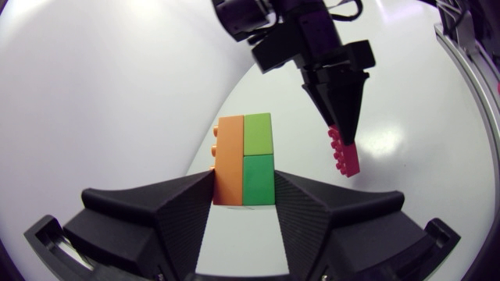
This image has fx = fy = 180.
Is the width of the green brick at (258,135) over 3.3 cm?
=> no
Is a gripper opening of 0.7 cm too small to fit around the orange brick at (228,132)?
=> yes
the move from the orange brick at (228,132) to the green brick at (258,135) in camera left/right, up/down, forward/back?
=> right: 1.9 cm, down: 0.2 cm, back: 0.4 cm
